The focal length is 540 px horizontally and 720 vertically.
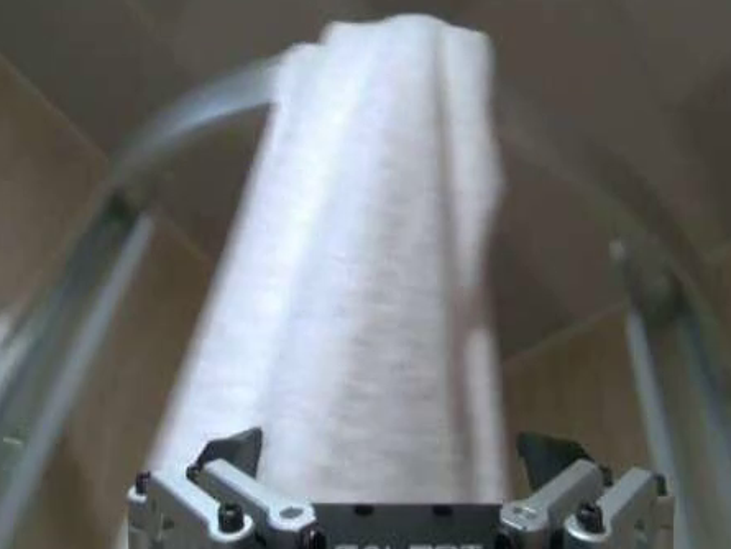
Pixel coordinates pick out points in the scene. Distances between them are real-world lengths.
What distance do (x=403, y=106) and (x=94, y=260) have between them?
0.40m

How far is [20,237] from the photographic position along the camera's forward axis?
3.091ft

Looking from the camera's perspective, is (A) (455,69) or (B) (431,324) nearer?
(B) (431,324)

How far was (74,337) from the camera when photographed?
53.7 centimetres

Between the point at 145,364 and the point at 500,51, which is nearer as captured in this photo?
the point at 500,51

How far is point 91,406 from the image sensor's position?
3.080 ft

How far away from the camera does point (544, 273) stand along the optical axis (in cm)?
108.2

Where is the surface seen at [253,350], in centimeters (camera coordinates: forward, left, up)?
(27.0, 5.5, -2.8)

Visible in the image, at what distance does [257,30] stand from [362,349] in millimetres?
752

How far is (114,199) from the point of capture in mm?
642

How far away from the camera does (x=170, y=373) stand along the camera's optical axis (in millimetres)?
1068

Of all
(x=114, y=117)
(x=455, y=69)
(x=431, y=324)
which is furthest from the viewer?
(x=114, y=117)

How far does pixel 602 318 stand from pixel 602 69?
1.433 ft

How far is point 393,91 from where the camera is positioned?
38.2 centimetres

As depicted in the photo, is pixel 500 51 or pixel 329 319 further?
pixel 500 51

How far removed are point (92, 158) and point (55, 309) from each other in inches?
24.70

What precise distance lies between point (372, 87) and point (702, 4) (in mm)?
622

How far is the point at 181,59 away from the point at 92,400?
0.48 m

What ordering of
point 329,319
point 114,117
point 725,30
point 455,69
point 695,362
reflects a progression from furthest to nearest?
point 114,117, point 725,30, point 695,362, point 455,69, point 329,319

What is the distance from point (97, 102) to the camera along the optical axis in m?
1.02

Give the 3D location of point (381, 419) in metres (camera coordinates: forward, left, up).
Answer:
(0.221, -0.007, -0.045)

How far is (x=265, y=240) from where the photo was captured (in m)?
0.33

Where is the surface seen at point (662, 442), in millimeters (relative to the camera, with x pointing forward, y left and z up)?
(455, -254, -107)
